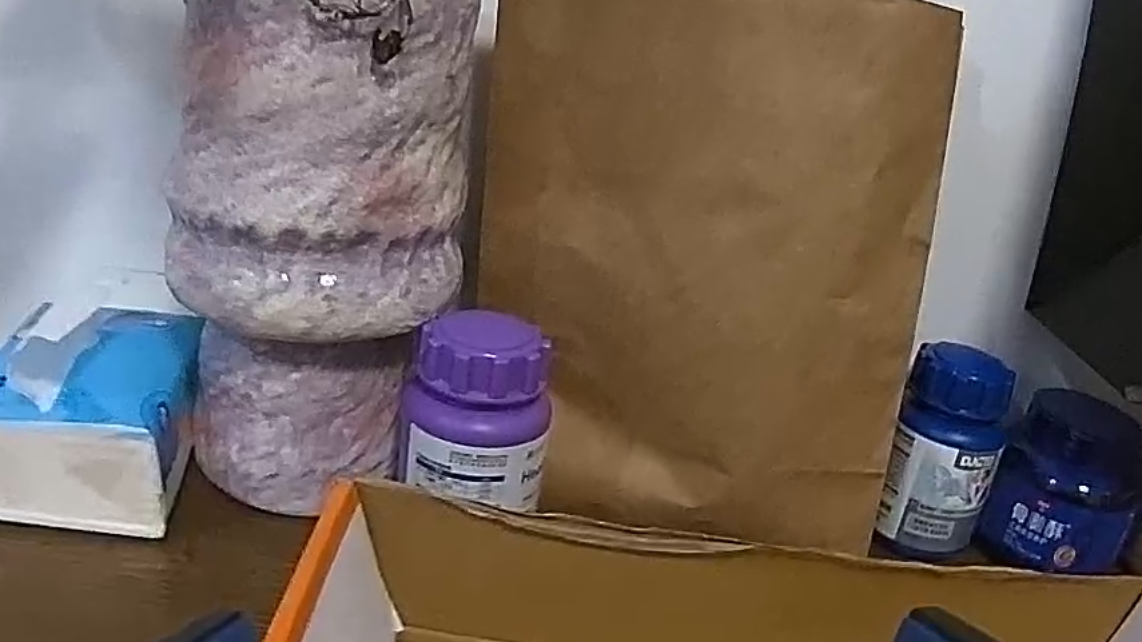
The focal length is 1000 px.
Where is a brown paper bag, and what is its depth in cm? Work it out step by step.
Location: (713, 146)
Edge pixels: (488, 125), (937, 185)
Span in the image = √((937 − 488)² + (185 − 125)²) = 453 px
Actual span ≈ 19.8 cm
Depth = focal length × actual span / span in the image = 1000 × 19.8 / 453 = 43.7 cm
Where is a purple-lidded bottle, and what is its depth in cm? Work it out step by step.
Location: (476, 411)
Edge pixels: (404, 395), (550, 418)
Span in the image = √((550 − 404)² + (418 − 395)²) = 148 px
Actual span ≈ 6.1 cm
Depth = focal length × actual span / span in the image = 1000 × 6.1 / 148 = 41.2 cm
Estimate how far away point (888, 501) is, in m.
0.479
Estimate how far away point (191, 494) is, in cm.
43.5
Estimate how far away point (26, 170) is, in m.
0.493
